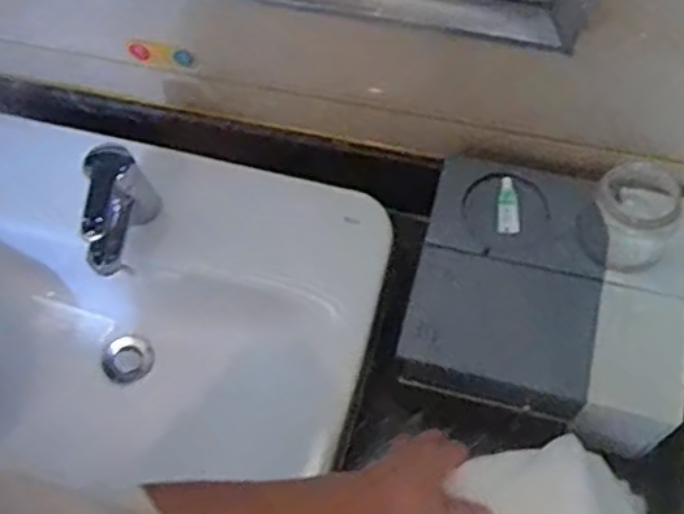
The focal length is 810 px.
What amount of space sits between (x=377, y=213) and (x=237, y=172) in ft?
0.53

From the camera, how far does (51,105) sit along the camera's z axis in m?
0.95

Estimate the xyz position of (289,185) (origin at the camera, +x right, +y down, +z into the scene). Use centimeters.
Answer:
(-5.5, -7.5, 85.8)

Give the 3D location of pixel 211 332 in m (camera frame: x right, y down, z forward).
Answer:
(-0.143, 0.082, 0.884)

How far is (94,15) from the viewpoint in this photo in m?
0.79

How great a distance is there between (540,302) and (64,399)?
1.725 feet

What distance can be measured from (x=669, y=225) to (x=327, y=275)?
1.078 ft

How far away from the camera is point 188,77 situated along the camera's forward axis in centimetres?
86.0

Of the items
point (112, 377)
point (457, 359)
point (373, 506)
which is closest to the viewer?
point (373, 506)

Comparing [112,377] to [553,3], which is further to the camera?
[112,377]

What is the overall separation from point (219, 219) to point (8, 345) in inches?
10.75

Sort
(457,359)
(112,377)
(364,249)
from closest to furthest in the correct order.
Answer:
1. (457,359)
2. (364,249)
3. (112,377)

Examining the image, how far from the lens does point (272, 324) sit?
858mm

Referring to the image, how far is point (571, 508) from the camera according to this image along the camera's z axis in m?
0.69

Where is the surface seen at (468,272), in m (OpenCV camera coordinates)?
(0.120, 0.014, 0.769)

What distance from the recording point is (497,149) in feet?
2.61

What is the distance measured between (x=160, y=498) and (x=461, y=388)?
1.135ft

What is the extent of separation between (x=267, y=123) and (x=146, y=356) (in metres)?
0.29

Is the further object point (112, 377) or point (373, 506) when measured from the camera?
point (112, 377)

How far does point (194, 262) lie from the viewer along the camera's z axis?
34.72 inches

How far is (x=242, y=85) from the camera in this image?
84.4 centimetres

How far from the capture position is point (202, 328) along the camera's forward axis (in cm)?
88.8

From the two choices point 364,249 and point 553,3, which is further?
point 364,249
